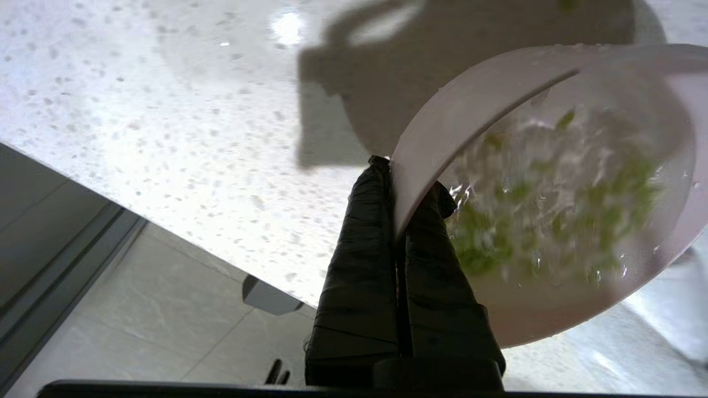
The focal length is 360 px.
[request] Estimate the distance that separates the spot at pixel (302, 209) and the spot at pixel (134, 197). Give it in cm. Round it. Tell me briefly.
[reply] About 9 cm apart.
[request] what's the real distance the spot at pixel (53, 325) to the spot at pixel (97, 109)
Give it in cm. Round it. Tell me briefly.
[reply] Approximately 86 cm.
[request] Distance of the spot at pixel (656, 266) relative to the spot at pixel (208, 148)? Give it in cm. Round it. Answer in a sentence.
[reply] It's about 21 cm.
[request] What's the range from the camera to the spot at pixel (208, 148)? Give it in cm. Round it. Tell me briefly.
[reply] 18 cm or so.
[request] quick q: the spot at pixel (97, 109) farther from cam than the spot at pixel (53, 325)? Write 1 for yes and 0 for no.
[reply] 0
